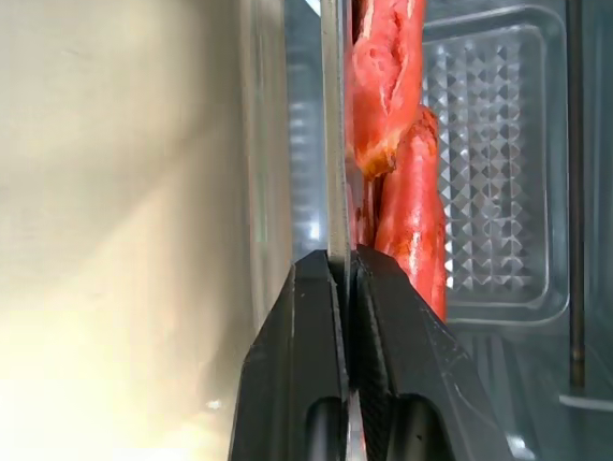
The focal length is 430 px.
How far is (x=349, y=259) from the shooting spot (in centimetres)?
8.2

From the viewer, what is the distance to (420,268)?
0.359 ft

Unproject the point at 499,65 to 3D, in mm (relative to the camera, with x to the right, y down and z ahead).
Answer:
(124, -106, 267)

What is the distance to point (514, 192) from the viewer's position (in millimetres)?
272

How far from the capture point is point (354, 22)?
10.0cm

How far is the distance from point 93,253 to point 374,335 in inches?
4.64

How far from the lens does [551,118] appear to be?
0.262 metres

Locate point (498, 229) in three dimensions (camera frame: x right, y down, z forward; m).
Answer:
(0.128, -0.001, 0.277)

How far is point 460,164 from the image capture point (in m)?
0.279

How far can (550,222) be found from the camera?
0.880 ft

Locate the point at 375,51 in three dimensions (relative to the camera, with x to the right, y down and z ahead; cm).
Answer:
(1.6, -4.2, 9.9)

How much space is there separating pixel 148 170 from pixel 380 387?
139mm

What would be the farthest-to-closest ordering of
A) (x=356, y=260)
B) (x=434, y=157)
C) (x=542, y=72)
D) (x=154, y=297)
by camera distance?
(x=542, y=72) > (x=154, y=297) > (x=434, y=157) > (x=356, y=260)

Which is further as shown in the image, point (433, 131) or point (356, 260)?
point (433, 131)

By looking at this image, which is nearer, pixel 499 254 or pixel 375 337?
pixel 375 337

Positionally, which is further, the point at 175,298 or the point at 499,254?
the point at 499,254

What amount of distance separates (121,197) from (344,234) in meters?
0.109

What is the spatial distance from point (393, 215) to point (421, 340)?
54 millimetres

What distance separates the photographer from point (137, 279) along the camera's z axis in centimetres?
16.4

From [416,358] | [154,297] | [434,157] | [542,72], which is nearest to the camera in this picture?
[416,358]

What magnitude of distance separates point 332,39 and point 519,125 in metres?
0.229

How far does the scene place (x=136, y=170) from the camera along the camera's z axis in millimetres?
164

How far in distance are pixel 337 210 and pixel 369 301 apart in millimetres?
19
